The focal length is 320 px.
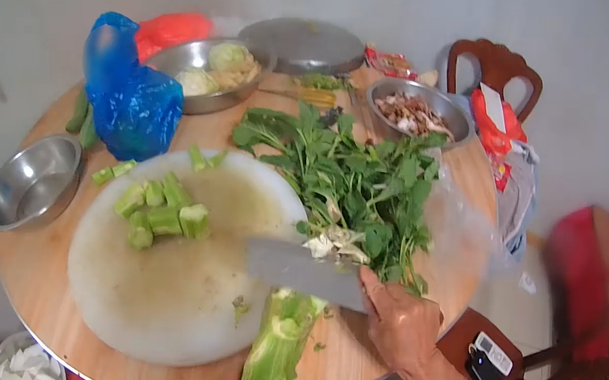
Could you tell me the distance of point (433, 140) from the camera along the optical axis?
21.16 inches

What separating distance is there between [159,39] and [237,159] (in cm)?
63.1

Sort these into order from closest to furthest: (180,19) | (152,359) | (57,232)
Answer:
(152,359), (57,232), (180,19)

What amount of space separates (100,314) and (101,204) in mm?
230

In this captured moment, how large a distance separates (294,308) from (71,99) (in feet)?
2.962

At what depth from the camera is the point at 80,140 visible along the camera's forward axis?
0.558 metres

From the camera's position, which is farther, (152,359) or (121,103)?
(121,103)

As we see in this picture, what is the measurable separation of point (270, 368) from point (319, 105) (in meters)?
0.648

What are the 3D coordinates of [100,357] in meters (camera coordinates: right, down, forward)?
(-0.300, 0.246, 0.353)

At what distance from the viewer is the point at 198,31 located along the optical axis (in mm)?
970

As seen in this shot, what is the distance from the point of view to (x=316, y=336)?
42.6 cm

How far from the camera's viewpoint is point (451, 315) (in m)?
0.474

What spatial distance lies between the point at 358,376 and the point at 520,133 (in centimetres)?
105.5

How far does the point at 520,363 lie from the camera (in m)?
0.679

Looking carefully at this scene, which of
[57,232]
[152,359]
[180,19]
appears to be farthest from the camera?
[180,19]

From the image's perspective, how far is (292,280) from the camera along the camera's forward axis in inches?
13.15

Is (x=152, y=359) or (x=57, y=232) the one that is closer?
(x=152, y=359)

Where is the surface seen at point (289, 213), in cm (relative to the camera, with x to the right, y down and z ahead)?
(-2.6, 3.9, 53.5)

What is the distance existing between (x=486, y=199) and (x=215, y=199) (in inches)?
23.18

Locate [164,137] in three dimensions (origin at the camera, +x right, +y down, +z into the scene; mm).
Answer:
(-291, -118, 624)

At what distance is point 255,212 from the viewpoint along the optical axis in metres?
0.531

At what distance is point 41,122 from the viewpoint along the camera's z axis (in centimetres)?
68.7
